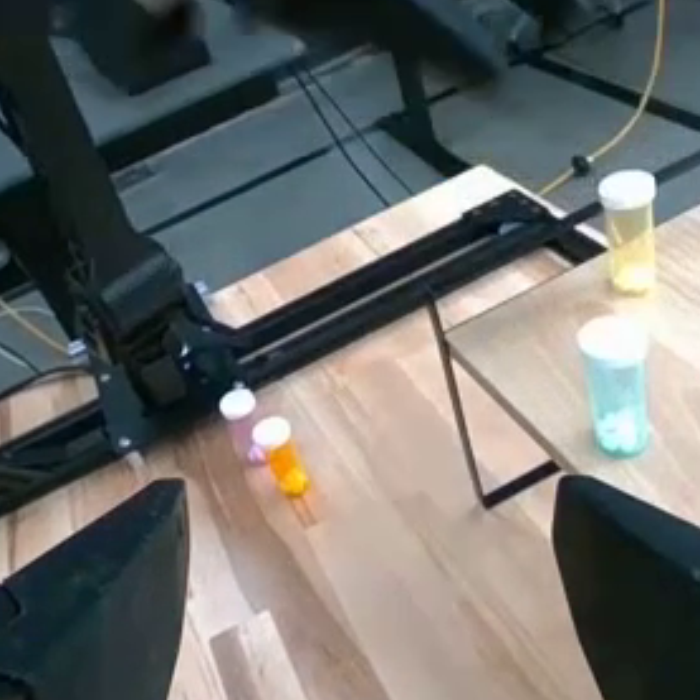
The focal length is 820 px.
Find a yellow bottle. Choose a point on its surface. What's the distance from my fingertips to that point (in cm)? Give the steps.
Where the fingertips would meet: at (388, 508), depth ~ 10.9 cm
Yellow bottle: at (630, 183), depth ~ 41.2 cm
Forward = object depth - fingertip depth = 41.2 - 10.9 = 30.3 cm
Right of the fingertips ~ 15.1 cm
Down from the fingertips ~ -11.2 cm
Straight-line distance = sqrt(forward**2 + right**2 + down**2) = sqrt(30.3**2 + 15.1**2 + (-11.2)**2) = 35.7 cm
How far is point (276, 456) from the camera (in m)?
0.587
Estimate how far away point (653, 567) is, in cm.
8.1
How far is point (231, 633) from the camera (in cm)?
53.7
